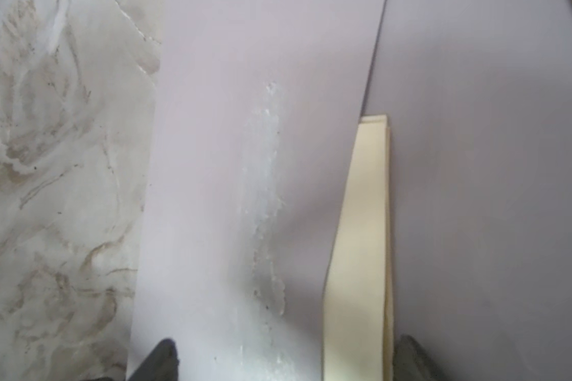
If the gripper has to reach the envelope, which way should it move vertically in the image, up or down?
Up

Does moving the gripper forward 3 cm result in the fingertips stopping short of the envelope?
Yep

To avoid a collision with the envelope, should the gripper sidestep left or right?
Left

